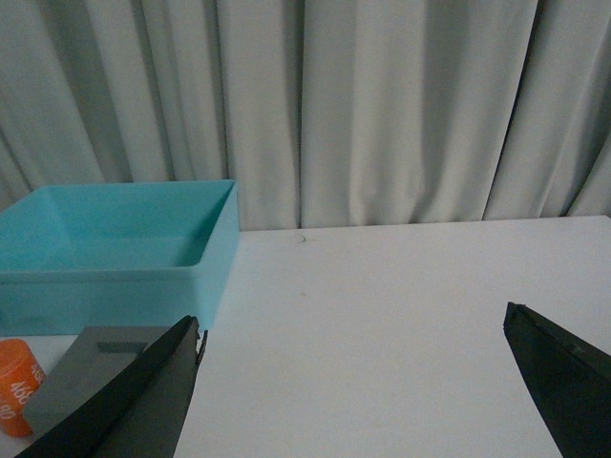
What two moves in the plane perpendicular to the gripper's axis would put the TCP in line with the orange cylinder? I need it in m. Number only. Positive means right and down.
Answer: [-0.258, 0.205]
How far does the hand have to reach forward to get level with the orange cylinder? I need it in m. Number only.
Answer: 0.147
